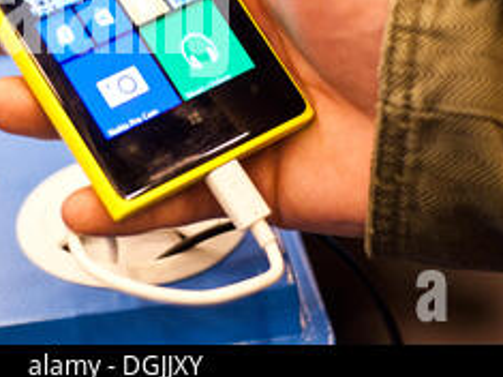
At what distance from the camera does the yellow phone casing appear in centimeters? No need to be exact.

41

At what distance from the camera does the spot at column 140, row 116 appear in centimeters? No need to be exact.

41

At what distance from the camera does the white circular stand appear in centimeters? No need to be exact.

41

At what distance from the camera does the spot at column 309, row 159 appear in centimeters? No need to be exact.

43

